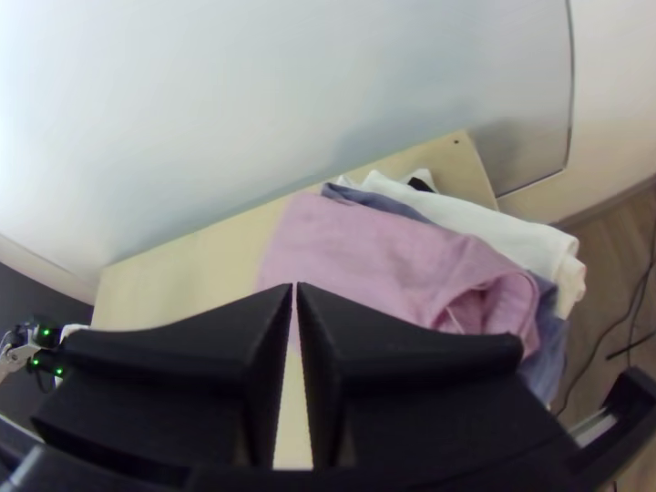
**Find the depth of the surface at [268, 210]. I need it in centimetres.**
58.8

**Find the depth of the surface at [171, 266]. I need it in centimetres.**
69.4

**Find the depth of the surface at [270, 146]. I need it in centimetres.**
54.0

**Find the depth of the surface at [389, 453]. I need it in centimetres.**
3.2

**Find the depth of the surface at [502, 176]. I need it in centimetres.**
65.3

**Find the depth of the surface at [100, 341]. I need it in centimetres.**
3.7

